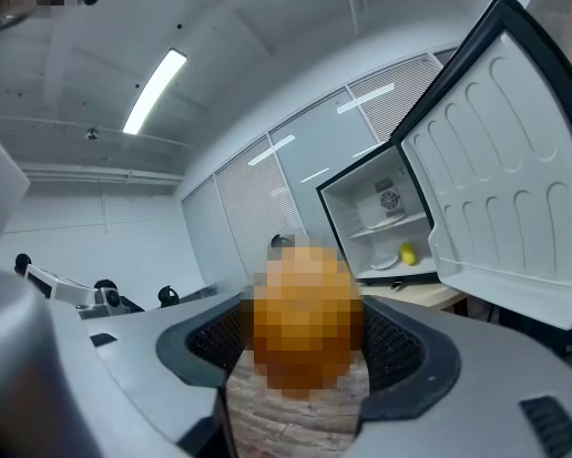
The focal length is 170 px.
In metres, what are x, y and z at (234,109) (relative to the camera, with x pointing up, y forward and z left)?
(1.765, 2.123, 0.808)

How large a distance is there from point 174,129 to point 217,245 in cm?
232.4

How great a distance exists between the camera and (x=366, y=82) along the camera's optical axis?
1274 mm

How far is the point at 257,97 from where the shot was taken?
191.3 cm

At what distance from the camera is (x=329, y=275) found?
0.087 meters

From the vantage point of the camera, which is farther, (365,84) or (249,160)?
(249,160)

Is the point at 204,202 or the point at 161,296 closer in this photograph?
the point at 161,296

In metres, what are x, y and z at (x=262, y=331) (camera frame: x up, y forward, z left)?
(-0.053, 0.081, 0.013)

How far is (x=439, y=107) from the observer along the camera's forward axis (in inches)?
7.26

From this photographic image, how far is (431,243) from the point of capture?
316 mm

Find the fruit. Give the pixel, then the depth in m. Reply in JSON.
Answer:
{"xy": [304, 318], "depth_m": 0.078}

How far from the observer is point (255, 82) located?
190.2 centimetres

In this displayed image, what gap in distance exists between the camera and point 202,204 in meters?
2.659

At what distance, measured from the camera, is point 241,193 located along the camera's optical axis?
221.1cm

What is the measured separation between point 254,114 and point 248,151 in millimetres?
522

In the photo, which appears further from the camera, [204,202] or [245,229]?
[204,202]

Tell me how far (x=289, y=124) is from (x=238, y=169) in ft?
2.966

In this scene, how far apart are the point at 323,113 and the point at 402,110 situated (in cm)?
84.0
